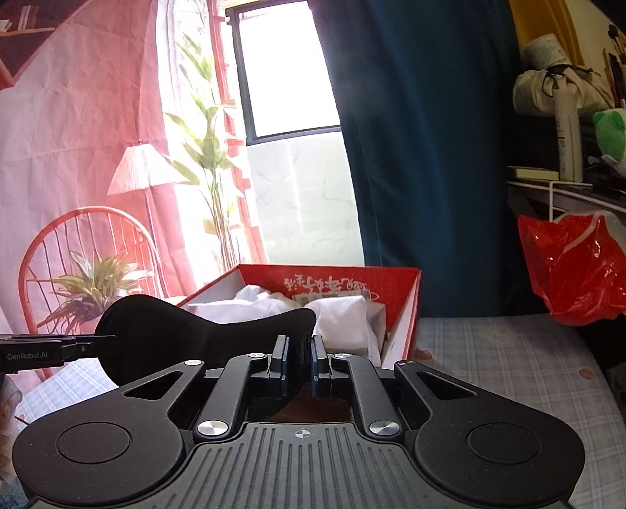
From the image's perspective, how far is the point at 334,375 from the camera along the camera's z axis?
3.59 inches

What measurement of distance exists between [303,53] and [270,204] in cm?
123.3

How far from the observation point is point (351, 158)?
1.537 feet

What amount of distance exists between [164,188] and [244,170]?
389mm

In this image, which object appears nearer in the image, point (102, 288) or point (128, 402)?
point (128, 402)

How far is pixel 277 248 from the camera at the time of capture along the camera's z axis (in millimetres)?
2219

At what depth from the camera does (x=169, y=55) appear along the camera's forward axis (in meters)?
0.658

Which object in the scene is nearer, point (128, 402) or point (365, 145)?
point (128, 402)

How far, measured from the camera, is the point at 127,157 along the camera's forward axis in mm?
609

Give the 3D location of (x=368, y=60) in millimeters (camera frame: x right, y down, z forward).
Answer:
(116, -357, 383)

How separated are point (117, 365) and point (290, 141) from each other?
1.995 metres

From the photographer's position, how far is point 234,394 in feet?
0.231

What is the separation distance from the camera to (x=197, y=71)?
2.544 ft

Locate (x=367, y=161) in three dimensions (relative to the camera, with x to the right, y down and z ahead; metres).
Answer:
(0.117, -0.191, 0.460)

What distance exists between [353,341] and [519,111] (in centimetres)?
56.6

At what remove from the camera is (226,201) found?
38.55 inches

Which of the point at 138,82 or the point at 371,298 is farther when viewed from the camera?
the point at 138,82
